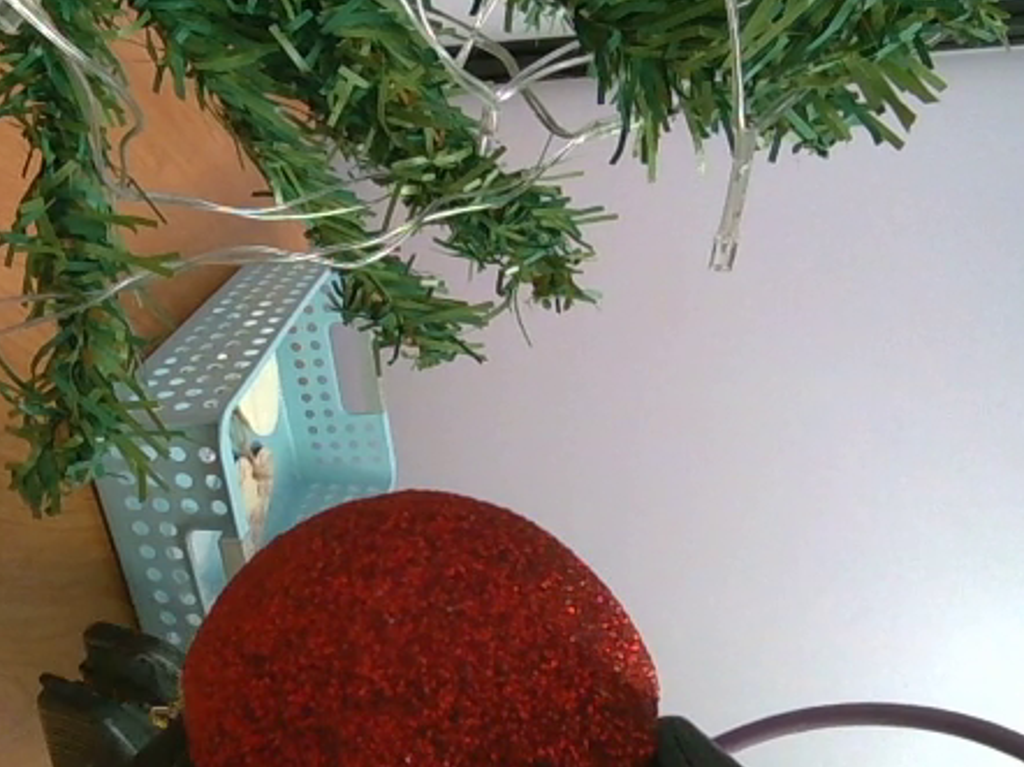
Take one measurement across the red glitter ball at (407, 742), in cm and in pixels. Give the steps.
True span: about 4.4 cm
Edge pixels: (191, 742), (654, 742)
Span in pixels = 654 - 191 = 463 px
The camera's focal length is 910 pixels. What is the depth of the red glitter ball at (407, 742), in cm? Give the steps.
Distance = focal length * true span / span in pixels = 910 * 4.4 / 463 = 8.6 cm
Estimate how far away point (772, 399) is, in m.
0.804
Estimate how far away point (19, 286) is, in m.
0.406
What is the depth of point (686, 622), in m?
0.783
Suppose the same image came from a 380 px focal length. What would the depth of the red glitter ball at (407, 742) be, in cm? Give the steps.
Distance = focal length * true span / span in pixels = 380 * 4.4 / 463 = 3.6 cm
